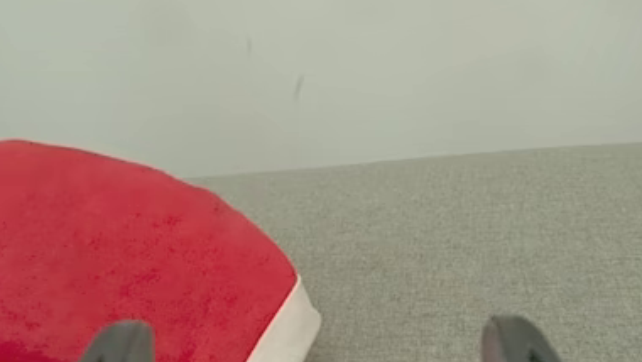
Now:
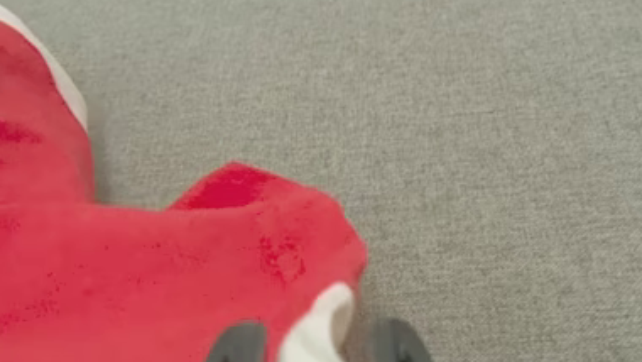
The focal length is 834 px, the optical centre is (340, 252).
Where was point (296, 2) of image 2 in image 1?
[401, 267]
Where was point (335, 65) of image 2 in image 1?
[443, 344]
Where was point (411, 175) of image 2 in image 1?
out of view
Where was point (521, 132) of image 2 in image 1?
out of view
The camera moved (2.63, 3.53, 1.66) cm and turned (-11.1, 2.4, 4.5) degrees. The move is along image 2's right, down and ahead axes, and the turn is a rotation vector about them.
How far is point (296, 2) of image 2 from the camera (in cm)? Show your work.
Same point in image 1: (401, 267)
Lens distortion: small
Without the rotation = (401, 267) rotated by (11.1, -2.4, -4.5) degrees = (361, 101)
Shift in y = 101 − 2 = 99 px
Pixels from centre = 101 − 252 = -151 px
Depth = (focal length × move down − pixels from centre × move ahead) ÷ shift = (834 × 3.53 − (-151) × 1.66) ÷ 99 = (2944.02 − (-250.66)) ÷ 99 = 3194.68 ÷ 99 = 32.3 cm
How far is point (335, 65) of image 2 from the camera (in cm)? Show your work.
Same point in image 1: (443, 344)
Lens distortion: small
Without the rotation = (443, 344) rotated by (11.1, -2.4, -4.5) degrees = (408, 175)
Shift in y = 175 − 65 = 110 px
Pixels from centre = 175 − 252 = -77 px
Depth = (focal length × move down − pixels from centre × move ahead) ÷ shift = (834 × 3.53 − (-77) × 1.66) ÷ 110 = (2944.02 − (-127.82)) ÷ 110 = 3071.84 ÷ 110 = 27.9 cm
